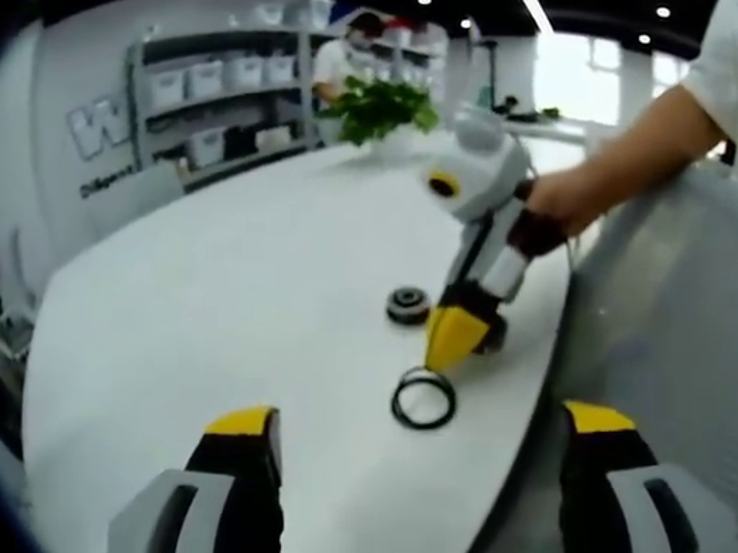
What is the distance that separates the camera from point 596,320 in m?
0.231

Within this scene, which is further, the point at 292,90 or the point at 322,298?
the point at 292,90

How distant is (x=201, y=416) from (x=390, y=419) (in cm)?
15.8

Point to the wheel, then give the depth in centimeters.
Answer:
(408, 305), 27.3 centimeters

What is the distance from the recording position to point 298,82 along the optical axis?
2.081 m

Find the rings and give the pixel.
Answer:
(422, 399)

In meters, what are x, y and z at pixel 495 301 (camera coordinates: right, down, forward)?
(0.083, 0.017, 0.186)

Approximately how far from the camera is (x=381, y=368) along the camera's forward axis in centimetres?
23.7

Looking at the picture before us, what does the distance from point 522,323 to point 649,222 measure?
173 mm

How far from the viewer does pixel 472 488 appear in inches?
5.54

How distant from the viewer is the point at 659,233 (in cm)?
17.5

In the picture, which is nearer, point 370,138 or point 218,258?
point 218,258

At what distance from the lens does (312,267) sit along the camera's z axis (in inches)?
15.34

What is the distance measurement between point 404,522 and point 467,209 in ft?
0.737

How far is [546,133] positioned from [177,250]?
3256 mm

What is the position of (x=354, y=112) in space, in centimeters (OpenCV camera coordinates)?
(-5.7, -49.6, 81.6)

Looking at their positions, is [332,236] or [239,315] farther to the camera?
[332,236]

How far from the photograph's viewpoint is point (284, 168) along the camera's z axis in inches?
41.94

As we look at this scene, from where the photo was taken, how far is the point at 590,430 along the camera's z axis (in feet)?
0.229
